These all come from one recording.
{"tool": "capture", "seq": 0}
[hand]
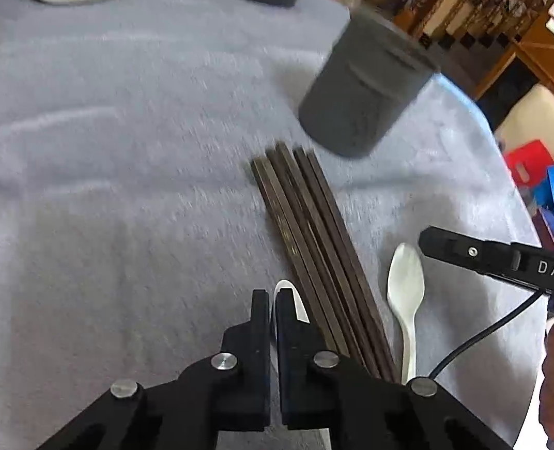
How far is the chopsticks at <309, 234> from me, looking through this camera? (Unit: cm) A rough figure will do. Approx. 20 centimeters
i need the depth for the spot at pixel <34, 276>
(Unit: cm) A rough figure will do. Approx. 12 centimeters
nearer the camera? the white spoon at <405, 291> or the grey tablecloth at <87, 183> The grey tablecloth
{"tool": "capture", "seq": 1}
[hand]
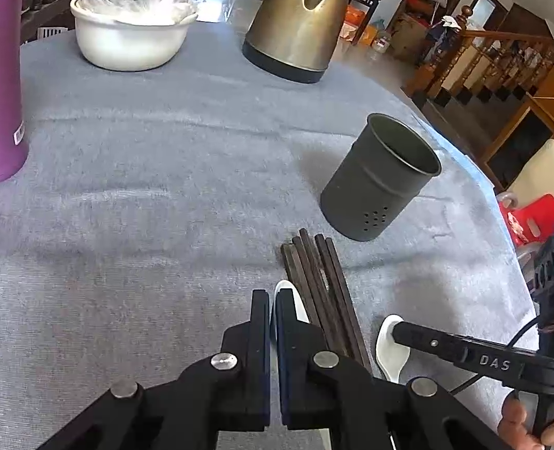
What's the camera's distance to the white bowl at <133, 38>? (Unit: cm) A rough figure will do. Approx. 30 centimeters
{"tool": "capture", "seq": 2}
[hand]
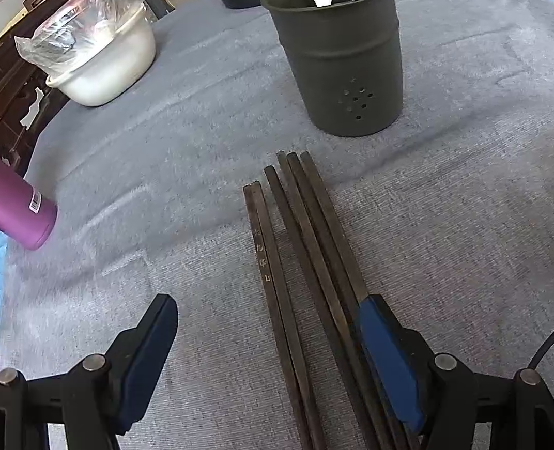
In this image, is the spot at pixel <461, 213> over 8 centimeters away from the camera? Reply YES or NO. YES
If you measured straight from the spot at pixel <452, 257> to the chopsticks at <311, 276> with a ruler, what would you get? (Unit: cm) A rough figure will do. Approx. 8 centimeters
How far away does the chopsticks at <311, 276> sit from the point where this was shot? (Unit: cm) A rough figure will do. Approx. 17 centimeters
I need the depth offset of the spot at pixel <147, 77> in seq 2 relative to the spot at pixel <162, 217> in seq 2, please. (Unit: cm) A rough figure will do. Approx. 14 centimeters
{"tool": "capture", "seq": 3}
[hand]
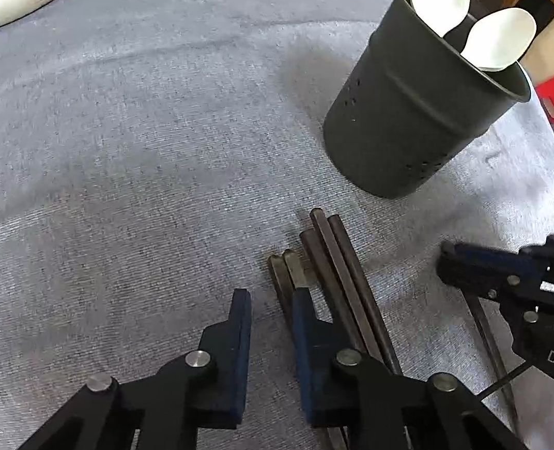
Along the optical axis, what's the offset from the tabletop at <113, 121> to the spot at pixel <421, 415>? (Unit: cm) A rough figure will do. Approx. -9 centimeters
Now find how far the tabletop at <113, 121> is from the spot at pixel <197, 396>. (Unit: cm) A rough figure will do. Approx. 15 centimeters
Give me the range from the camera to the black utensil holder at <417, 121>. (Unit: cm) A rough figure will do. Approx. 12 centimeters
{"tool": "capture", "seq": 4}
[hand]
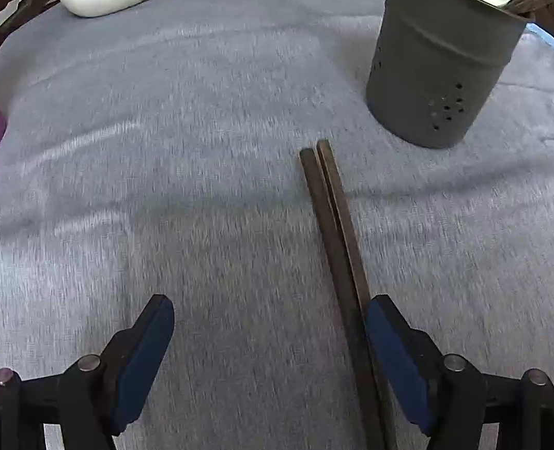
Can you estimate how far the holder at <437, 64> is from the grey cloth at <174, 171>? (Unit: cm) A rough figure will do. Approx. 15 centimeters
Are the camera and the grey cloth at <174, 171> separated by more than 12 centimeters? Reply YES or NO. YES
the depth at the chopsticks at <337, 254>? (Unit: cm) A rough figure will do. Approx. 14 centimeters
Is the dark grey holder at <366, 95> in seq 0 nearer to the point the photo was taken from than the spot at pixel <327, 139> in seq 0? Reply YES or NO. YES
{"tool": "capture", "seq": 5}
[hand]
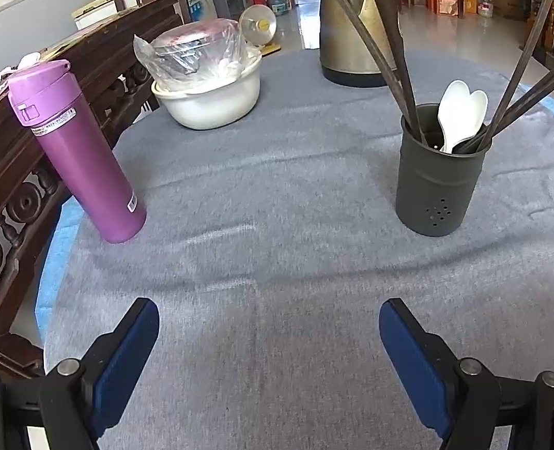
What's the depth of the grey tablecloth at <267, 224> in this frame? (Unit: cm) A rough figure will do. Approx. 32 centimeters
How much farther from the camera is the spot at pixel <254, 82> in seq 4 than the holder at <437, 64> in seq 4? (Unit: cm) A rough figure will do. Approx. 7 centimeters
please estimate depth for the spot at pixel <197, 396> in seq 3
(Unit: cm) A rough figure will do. Approx. 7 centimeters
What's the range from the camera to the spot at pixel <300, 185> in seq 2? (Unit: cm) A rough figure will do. Approx. 19 centimeters
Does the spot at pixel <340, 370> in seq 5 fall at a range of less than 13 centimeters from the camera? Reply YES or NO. NO
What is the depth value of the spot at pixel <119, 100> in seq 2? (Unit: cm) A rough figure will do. Approx. 37 centimeters
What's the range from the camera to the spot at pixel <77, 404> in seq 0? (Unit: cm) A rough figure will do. Approx. 10 centimeters
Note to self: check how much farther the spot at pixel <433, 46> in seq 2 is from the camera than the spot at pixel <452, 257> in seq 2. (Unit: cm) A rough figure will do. Approx. 8 centimeters
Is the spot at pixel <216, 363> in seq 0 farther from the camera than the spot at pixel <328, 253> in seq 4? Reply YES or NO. NO
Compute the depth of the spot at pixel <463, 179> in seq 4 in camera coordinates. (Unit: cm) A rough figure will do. Approx. 16 centimeters
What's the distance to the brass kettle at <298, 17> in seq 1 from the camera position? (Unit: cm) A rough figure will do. Approx. 41 centimeters
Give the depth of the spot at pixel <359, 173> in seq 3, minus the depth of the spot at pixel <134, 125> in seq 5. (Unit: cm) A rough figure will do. -37 centimeters
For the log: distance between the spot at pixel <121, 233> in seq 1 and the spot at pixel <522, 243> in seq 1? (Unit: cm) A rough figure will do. Approx. 173 centimeters
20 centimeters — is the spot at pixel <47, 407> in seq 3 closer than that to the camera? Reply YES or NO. YES
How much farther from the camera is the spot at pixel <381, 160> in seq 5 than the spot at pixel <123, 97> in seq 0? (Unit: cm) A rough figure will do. 15 centimeters
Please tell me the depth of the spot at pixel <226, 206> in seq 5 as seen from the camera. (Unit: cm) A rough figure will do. Approx. 35 centimeters
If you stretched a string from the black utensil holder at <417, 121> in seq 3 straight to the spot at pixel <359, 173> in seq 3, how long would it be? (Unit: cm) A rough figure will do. Approx. 5 centimeters
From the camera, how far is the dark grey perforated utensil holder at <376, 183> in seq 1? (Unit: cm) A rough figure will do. Approx. 25 centimeters
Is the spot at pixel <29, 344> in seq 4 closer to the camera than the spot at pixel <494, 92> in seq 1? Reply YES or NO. YES
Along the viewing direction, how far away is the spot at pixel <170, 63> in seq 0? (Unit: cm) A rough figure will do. Approx. 24 centimeters
